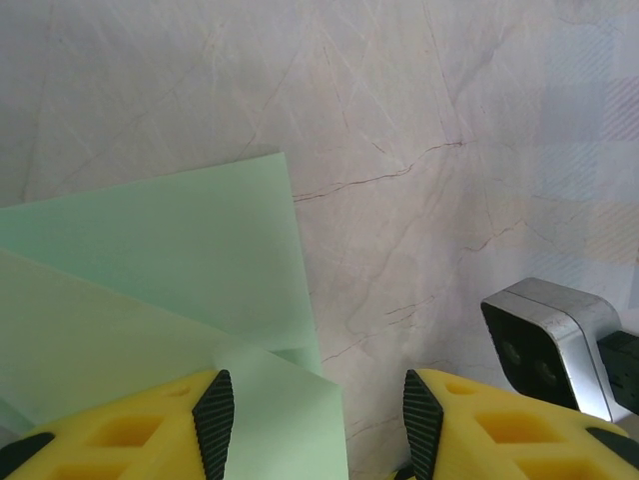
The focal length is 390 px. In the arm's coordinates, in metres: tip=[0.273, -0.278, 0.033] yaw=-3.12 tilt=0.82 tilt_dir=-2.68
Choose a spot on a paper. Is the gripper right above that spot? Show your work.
Paper: pixel (150, 260)
Spot straight below the gripper: (273, 367)
Gap right in the picture: about -0.030 m
Gap up in the picture: about 0.034 m
Picture right, in the arm's axes = (cos(yaw), sin(yaw)) = (cos(-3.12), sin(-3.12)) = (-1.000, -0.022)
Picture up, in the arm's axes = (-sin(yaw), cos(yaw)) = (0.022, -1.000)
Move = gap right * picture right + gap up * picture up = -0.030 * (-1.000, -0.022) + 0.034 * (0.022, -1.000) = (0.031, -0.033) m
Goal = tip + move = (0.273, -0.278) + (0.031, -0.033) = (0.304, -0.311) m
Length of the move = sqrt(0.031^2 + (-0.033)^2) = 0.045 m
Lined up (within 0.02 m)? 0.045 >= 0.02, so no
